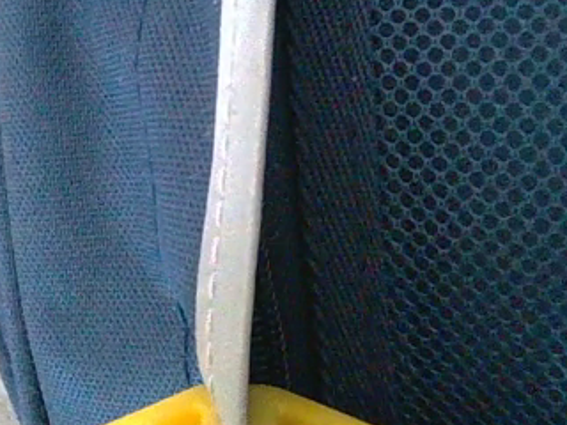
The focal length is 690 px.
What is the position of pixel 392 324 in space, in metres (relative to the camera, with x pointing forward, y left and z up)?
(0.094, -0.014, -0.015)

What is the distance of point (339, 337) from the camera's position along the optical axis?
9.5 centimetres

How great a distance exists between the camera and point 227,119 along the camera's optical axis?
6.6 centimetres

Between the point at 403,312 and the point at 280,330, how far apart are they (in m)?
0.02

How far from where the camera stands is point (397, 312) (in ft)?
0.31

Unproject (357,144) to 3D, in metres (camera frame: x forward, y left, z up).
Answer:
(0.091, -0.010, 0.009)

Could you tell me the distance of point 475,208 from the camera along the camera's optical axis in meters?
0.09

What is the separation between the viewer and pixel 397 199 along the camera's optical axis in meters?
0.09

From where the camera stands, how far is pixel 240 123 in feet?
0.21

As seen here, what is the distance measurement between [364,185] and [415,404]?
0.098 feet

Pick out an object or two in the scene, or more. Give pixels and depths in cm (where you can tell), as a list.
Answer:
- white trim strip [243, 94]: 6.4 cm
- mesh panel [541, 94]

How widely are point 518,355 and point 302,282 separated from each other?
0.03 metres

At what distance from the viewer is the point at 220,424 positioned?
81 mm

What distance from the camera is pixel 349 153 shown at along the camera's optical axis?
0.09 meters

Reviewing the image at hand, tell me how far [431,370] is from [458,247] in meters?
0.02
